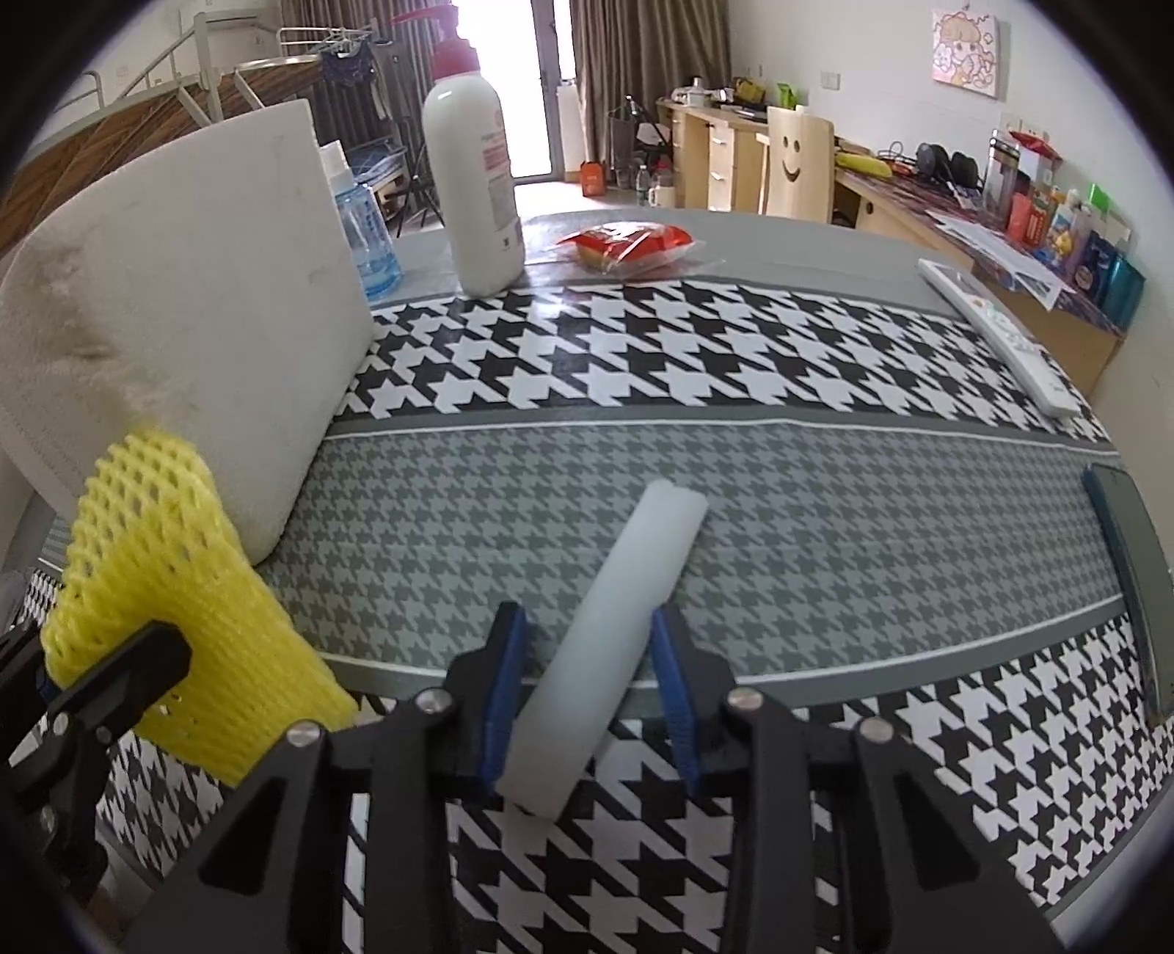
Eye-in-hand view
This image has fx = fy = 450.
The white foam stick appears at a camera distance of 12.8 cm.
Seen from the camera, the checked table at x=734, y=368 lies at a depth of 20.1 cm.
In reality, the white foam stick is 2.2 cm wide.
